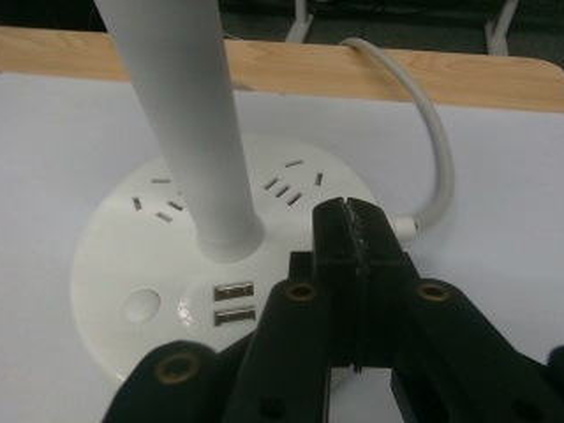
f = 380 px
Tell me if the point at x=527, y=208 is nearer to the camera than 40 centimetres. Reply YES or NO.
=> YES.
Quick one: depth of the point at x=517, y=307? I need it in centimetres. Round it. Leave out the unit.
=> 15
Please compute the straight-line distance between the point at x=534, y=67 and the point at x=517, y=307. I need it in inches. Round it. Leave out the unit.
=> 9
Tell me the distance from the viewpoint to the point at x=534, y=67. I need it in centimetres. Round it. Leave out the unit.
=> 29
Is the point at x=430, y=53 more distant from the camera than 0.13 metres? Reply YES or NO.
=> YES.
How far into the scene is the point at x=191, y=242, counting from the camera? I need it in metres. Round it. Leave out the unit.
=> 0.14
